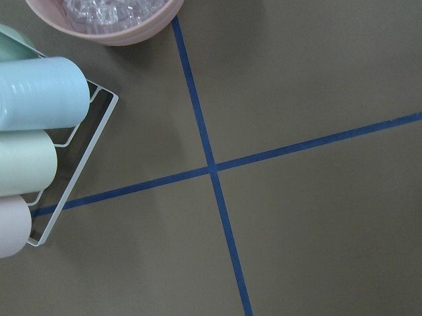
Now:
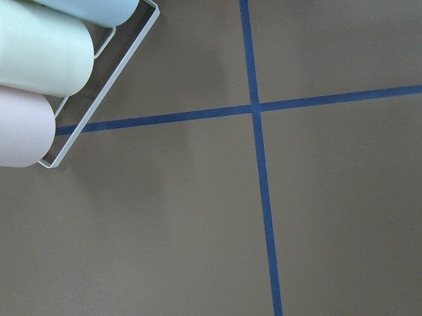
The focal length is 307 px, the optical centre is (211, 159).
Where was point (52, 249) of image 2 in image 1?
out of view
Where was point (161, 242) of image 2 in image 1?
[144, 301]
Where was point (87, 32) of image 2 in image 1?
[49, 137]
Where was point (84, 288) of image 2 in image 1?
out of view
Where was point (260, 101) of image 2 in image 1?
[215, 162]
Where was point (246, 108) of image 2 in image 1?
[205, 170]
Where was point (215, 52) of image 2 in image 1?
[171, 124]
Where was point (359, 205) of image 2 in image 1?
[318, 245]
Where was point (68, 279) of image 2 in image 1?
out of view
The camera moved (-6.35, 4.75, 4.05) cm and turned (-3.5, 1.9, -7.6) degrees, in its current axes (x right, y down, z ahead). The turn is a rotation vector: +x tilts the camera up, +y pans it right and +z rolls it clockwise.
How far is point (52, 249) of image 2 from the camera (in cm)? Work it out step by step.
In image 1: out of view, so can't triangulate
Estimated depth ≈ 36.9 cm
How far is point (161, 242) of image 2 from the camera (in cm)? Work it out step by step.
In image 1: (144, 301)
Lens distortion: small
Corrected for the turn = (144, 301) rotated by (3.5, -1.9, 7.6) degrees = (118, 270)
Shift in x = 118 - 161 = -43 px
Pixels from centre = 118 - 211 = -93 px
Depth = (focal length * move right - pixels from centre * move ahead) / shift = (307 * (-6.35) - (-93) * 4.05) / (-43) = (-1949.45 - (-376.65)) / (-43) = -1572.8 / (-43) = 36.6 cm
